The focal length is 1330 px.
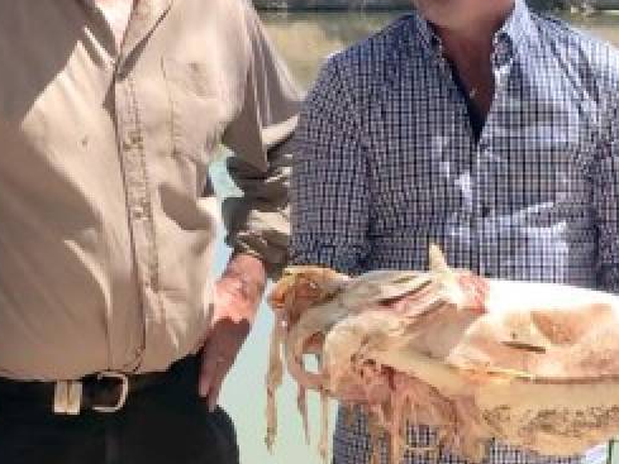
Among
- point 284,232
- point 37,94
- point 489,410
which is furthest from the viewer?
point 284,232

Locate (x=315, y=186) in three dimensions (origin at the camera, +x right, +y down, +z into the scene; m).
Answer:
(0.01, -0.08, 2.31)

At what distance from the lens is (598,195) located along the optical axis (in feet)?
7.68

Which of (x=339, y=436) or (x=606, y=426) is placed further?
(x=339, y=436)

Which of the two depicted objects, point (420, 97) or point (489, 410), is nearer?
point (489, 410)

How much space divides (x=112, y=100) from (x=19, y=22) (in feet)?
0.69

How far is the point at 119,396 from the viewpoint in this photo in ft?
7.68

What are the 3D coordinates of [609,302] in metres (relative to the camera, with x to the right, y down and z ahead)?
(0.41, 0.10, 1.88)

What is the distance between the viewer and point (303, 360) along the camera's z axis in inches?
76.0

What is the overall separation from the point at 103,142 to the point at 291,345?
0.59 metres

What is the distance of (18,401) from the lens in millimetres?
2304

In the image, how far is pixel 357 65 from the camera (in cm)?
233

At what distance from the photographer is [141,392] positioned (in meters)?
2.40

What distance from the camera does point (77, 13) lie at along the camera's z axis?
7.63ft

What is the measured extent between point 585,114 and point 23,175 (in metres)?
0.96

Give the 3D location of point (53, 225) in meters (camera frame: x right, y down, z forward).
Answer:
(-0.44, -0.01, 2.24)

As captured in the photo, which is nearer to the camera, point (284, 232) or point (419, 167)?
point (419, 167)

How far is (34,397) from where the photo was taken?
90.7 inches

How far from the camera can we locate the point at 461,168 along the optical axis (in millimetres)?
2283

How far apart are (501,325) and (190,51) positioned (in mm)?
900

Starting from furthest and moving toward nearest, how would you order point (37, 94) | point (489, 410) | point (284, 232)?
point (284, 232) > point (37, 94) > point (489, 410)

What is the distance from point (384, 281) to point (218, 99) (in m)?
0.76

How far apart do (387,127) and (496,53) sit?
224mm
